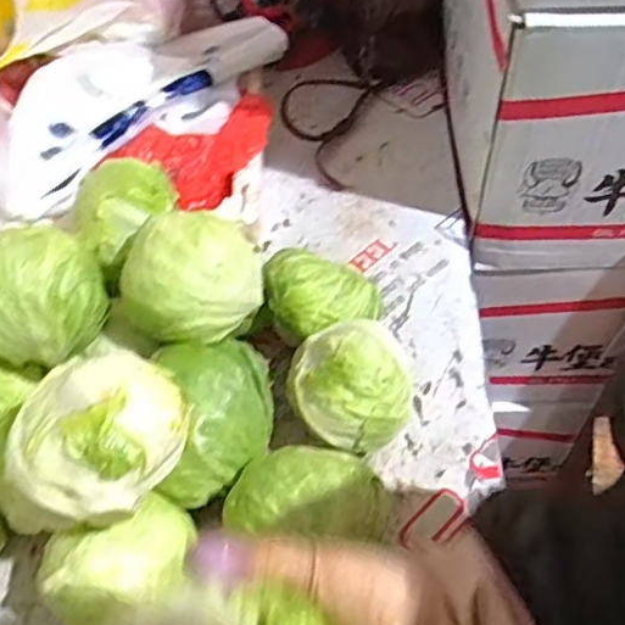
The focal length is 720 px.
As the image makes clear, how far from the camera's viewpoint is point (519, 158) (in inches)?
28.10

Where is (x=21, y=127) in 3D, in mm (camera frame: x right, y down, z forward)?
(-308, -196, 757)

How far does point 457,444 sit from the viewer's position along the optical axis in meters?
0.636

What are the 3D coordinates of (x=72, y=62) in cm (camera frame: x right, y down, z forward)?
(-26.9, -27.9, 79.8)

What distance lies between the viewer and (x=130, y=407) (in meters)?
0.456

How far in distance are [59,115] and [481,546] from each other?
64.9 centimetres

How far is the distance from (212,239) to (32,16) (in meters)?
0.386

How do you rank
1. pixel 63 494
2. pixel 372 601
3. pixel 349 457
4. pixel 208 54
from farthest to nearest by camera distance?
pixel 208 54 → pixel 349 457 → pixel 63 494 → pixel 372 601

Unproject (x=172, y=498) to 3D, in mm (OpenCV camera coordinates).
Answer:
(-107, 142, 552)

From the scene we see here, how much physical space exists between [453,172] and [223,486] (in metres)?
0.463

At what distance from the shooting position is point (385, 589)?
0.336m

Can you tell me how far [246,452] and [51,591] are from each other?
0.164m

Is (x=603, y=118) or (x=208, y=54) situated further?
(x=208, y=54)

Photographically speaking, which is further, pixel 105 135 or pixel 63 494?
pixel 105 135

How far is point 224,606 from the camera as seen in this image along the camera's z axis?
0.306 metres

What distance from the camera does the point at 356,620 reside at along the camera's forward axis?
331 millimetres

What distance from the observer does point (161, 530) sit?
1.688 ft

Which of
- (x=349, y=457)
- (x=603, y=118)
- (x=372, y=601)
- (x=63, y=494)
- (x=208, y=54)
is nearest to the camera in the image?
(x=372, y=601)

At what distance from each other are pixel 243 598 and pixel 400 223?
0.545 m

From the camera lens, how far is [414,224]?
79.2 centimetres

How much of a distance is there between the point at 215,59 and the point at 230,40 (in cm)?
3.7

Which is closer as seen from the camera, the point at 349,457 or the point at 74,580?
the point at 74,580

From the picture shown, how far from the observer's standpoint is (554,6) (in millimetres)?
611
